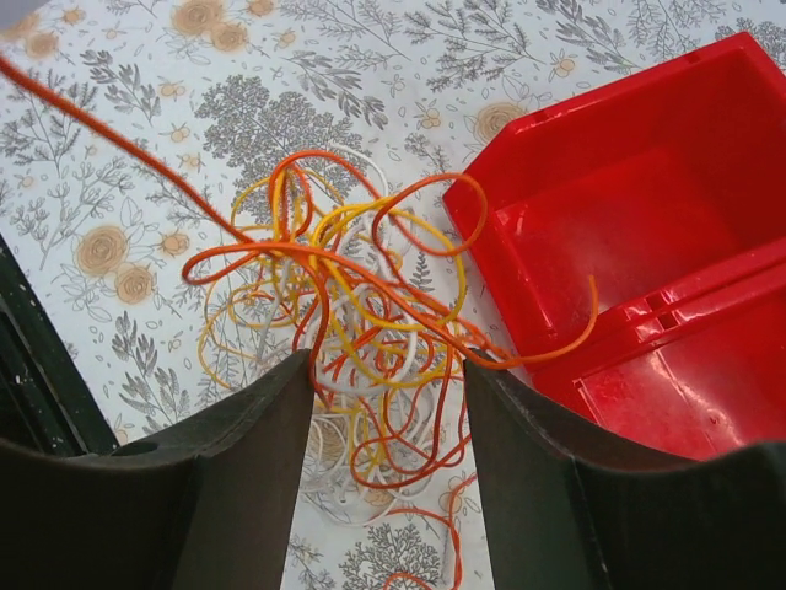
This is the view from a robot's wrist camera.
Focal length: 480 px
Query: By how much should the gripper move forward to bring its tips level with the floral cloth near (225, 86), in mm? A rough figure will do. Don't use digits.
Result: two hundred ninety-four millimetres
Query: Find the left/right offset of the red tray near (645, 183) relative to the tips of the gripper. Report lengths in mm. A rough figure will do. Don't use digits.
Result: one hundred sixty-eight millimetres right
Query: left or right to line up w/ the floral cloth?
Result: left
